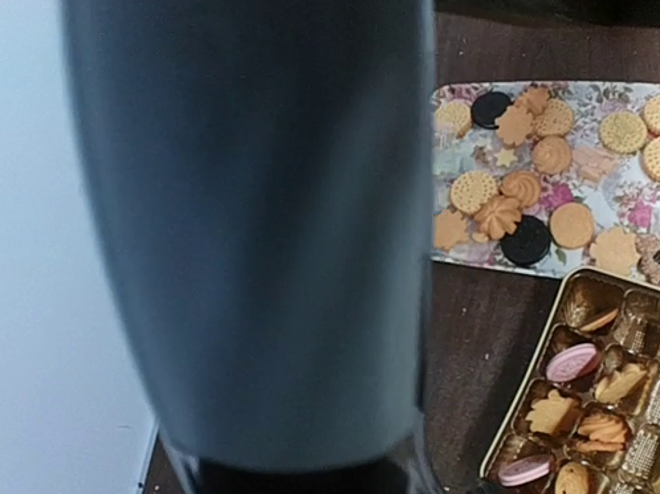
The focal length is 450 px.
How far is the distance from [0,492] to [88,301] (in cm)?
28.7

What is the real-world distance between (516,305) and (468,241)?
7.5cm

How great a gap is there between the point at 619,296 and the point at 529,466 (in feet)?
0.461

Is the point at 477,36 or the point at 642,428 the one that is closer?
the point at 642,428

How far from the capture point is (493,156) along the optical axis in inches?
16.62

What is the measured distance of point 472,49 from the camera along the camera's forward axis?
0.506 m

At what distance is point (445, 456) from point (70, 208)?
504 mm

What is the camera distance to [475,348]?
1.215ft

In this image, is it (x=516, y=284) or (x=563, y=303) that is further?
(x=516, y=284)

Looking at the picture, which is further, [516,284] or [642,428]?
[516,284]

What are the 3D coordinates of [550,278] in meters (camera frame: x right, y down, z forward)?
(0.191, 0.026, 0.353)

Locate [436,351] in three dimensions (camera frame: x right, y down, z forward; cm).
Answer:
(9.7, 9.5, 39.1)

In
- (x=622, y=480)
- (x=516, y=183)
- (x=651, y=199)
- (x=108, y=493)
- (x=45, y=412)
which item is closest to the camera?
(x=622, y=480)

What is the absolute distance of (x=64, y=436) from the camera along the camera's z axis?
485 mm

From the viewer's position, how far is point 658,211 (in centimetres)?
30.9

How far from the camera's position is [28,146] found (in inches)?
17.45

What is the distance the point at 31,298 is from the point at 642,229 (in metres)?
0.648

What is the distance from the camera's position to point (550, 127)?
1.290ft

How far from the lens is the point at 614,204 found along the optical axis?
337 mm

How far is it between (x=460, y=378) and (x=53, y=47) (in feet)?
1.948

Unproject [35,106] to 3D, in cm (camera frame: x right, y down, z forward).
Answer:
(-35.6, -17.3, 44.3)

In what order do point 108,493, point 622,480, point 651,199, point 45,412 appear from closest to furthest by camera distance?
point 622,480, point 651,199, point 45,412, point 108,493

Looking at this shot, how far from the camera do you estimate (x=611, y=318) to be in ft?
0.911
